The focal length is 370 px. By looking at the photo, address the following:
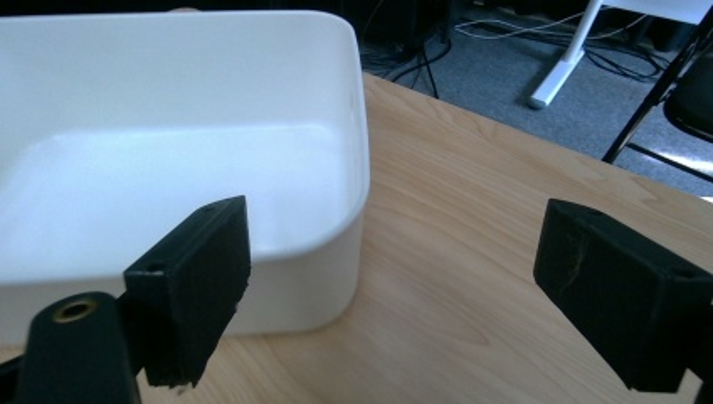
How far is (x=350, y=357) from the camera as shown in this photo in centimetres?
19.2

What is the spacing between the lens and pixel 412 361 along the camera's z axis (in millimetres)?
191

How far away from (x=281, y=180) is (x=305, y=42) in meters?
0.104

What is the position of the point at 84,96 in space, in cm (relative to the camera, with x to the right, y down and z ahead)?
(-21.5, -8.3, 28.8)

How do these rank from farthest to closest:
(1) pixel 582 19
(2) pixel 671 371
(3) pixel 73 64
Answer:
(1) pixel 582 19
(3) pixel 73 64
(2) pixel 671 371

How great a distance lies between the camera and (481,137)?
1.002 ft

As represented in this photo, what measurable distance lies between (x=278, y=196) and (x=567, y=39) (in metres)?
1.903

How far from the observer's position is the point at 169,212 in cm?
25.8

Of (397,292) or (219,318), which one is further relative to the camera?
(397,292)

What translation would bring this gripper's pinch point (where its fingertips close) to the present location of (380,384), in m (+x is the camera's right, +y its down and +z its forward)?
(0.004, 0.086, 0.072)

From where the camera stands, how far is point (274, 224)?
0.249 metres

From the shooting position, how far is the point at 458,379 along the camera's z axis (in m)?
0.184

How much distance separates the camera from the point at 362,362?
191 mm

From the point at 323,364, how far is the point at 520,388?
0.327ft

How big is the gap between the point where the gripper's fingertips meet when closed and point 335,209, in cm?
14.6

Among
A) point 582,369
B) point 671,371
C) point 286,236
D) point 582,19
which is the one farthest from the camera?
point 582,19

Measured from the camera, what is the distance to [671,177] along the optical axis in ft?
3.586

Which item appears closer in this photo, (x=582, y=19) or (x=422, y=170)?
(x=422, y=170)

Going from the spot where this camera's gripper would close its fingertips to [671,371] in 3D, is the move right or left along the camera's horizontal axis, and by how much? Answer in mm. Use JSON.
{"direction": "right", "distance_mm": 48}

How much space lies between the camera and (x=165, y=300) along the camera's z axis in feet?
0.201

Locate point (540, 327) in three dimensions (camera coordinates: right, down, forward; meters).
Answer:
(0.101, 0.069, 0.199)

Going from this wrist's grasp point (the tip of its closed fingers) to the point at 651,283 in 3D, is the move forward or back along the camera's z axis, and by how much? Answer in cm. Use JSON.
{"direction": "back", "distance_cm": 4.9}

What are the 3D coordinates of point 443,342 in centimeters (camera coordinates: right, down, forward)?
(4.7, 7.6, 19.6)

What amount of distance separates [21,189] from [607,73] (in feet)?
6.276

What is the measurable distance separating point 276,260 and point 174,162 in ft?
0.631

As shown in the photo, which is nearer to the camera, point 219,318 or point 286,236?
point 219,318

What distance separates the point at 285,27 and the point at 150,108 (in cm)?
13.2
